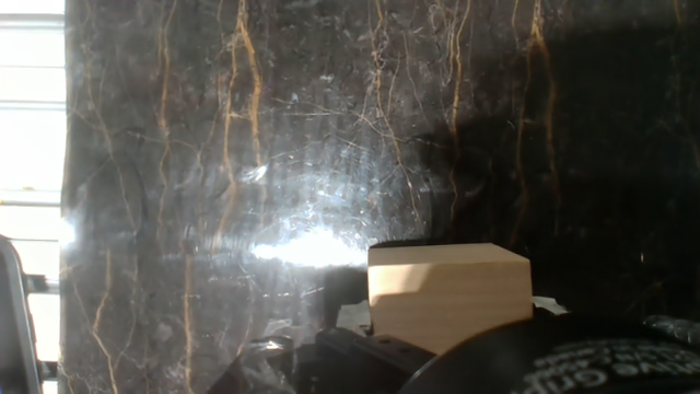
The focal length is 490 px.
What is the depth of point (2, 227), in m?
0.257
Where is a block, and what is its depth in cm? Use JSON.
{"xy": [451, 290], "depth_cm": 19.0}
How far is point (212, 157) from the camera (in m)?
0.251
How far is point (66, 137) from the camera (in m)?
0.254
